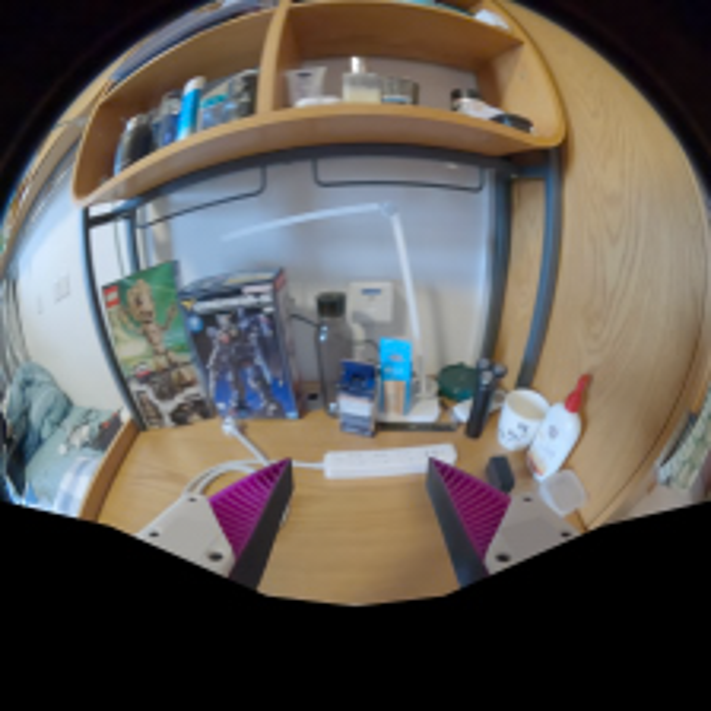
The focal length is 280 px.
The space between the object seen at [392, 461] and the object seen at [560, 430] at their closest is 13.3 centimetres.
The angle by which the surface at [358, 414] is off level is 88°.
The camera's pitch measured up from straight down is 60°.
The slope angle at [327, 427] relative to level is 0°.
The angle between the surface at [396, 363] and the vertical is 1°.
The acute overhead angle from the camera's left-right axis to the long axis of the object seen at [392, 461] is 1°.
